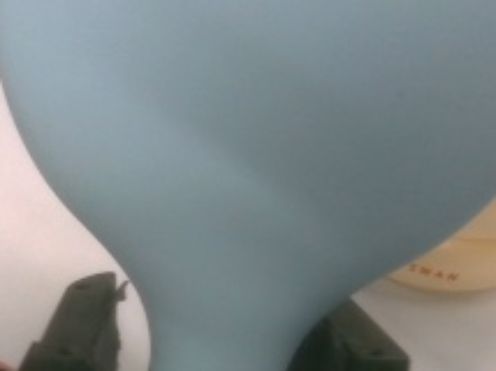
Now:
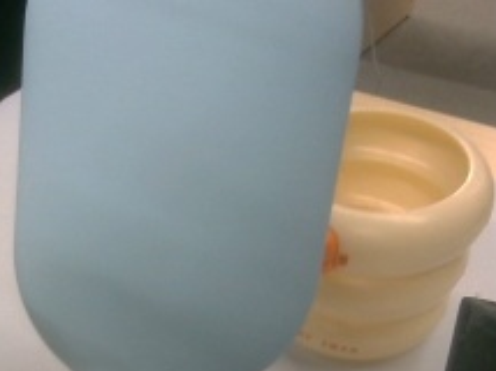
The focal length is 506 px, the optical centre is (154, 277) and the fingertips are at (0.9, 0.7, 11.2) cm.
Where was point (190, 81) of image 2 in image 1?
out of view
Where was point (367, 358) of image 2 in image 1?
[464, 289]
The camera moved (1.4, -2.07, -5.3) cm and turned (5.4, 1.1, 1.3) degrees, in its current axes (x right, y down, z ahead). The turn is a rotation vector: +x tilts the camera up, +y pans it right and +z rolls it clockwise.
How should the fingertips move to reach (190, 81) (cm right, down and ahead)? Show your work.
In image 1: out of view, so can't triangulate
Depth by eye ≈ 9.5 cm
Right of the camera = (x − centre x) × depth / focal length = (190 − 154) × 9.5 / 506 = 0.7 cm
Down from the camera = (y − centre y) × depth / focal length = (81 − 277) × 9.5 / 506 = -3.7 cm
From the fingertips = (right, down, depth) − fingertips = (0.7, -3.7, 9.5) − (0.9, 0.7, 11.2) = (-0.2, -4.4, -1.7) cm
If I closed now, would that point be between the fingertips? no
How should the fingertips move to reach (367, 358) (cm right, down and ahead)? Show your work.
In image 1: (464, 289)
Lens distortion: small
With the camera's turn undone = (464, 289) rotated by (-5.4, -1.1, -1.3) degrees = (453, 330)
Shift in x = 453 − 367 = 86 px
Pixels from centre = 453 − 154 = 299 px
Depth = (focal length × move right − pixels from centre × move ahead) / shift = (506 × 1.4 − 299 × (-5.3)) / 86 = (708.4 − (-1584.7)) / 86 = 2293.1 / 86 = 26.7 cm
Right of the camera = (x − centre x) × depth / focal length = (367 − 154) × 26.7 / 506 = 11.2 cm
Down from the camera = (y − centre y) × depth / focal length = (358 − 277) × 26.7 / 506 = 4.3 cm
From the fingertips = (right, down, depth) − fingertips = (11.2, 4.3, 26.7) − (0.9, 0.7, 11.2) = (10.3, 3.6, 15.5) cm
If I closed now, would that point be between the fingertips? no
